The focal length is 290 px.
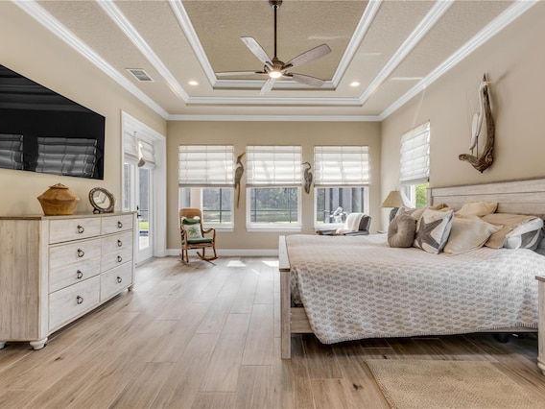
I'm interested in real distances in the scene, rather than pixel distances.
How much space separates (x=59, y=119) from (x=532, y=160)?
4.24 m

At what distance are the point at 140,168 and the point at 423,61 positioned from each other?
15.0 ft

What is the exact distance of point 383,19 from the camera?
271cm

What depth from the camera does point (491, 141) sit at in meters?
2.82

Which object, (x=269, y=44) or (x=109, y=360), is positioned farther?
(x=269, y=44)

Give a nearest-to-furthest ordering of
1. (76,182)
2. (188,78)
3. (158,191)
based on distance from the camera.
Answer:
(76,182) < (188,78) < (158,191)

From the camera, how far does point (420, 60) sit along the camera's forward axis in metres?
3.40

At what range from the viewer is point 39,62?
2.69 m

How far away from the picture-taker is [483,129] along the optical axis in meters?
2.93

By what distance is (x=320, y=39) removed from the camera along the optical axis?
332 cm

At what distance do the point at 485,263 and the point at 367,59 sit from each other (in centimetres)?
262

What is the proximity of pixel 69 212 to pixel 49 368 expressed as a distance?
1238 mm

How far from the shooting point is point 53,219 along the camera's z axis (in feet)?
7.46

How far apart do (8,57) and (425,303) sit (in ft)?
12.1

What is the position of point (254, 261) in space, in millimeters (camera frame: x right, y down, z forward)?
(-309, 1001, 5173)

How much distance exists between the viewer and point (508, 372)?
1.85m

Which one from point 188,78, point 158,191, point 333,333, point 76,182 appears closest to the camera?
point 333,333

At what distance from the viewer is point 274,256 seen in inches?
221

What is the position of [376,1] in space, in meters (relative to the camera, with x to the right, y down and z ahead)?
(0.90, -1.75, 2.53)

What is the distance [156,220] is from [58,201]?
3191 millimetres

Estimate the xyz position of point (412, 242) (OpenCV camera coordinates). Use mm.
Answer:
(1355, 367, 2839)

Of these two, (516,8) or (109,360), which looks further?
(516,8)

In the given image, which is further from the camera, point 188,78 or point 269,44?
point 188,78
